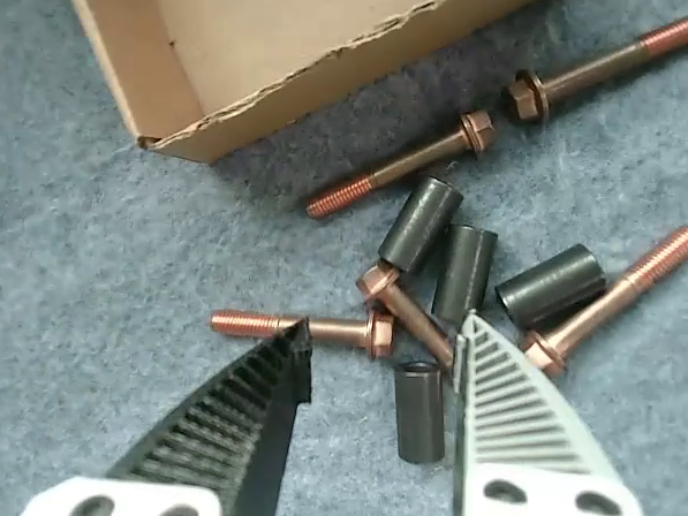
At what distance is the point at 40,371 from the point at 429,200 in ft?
0.60

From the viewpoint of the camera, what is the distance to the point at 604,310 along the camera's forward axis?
0.18 m

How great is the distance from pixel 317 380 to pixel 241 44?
0.14 metres

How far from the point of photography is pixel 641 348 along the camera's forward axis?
0.19m

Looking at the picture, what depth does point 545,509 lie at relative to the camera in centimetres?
7.2

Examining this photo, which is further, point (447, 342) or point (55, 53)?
point (55, 53)

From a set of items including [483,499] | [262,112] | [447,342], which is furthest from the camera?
[447,342]

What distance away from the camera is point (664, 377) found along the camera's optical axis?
0.19 metres

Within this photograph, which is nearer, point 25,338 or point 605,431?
point 605,431

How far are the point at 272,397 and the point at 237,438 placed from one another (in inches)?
0.55

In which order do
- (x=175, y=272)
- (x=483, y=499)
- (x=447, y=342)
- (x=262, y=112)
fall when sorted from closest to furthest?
(x=483, y=499), (x=262, y=112), (x=447, y=342), (x=175, y=272)

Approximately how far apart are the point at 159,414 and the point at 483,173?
16.5 cm

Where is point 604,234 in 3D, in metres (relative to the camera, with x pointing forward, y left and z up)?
(0.192, -0.095, 0.009)

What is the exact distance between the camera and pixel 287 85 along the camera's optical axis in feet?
0.52

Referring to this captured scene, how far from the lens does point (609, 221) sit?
0.628 feet

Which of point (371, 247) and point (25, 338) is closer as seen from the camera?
point (371, 247)

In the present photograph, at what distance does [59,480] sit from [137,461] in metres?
0.18

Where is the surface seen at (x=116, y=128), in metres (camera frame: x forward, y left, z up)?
(0.217, 0.095, 0.054)

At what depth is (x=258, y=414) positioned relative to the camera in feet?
0.32

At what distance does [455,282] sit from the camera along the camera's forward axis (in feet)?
0.61

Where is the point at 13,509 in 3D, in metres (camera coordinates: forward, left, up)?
(0.234, 0.150, -0.115)

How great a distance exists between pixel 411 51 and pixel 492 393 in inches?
5.10

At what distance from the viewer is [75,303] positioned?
223 millimetres
